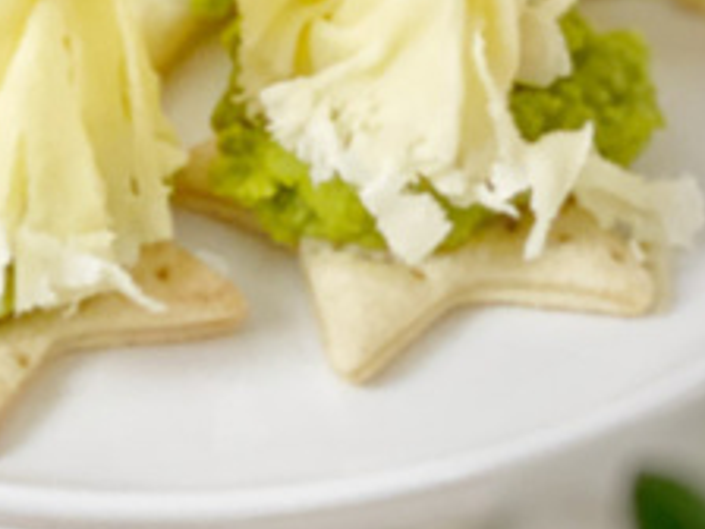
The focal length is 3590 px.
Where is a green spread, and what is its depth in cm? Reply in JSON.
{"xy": [533, 108], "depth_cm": 34.1}
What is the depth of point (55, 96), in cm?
32.2
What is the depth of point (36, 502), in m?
0.31
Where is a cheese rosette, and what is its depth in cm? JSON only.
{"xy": [426, 17], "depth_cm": 33.2}
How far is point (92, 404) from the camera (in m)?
0.33
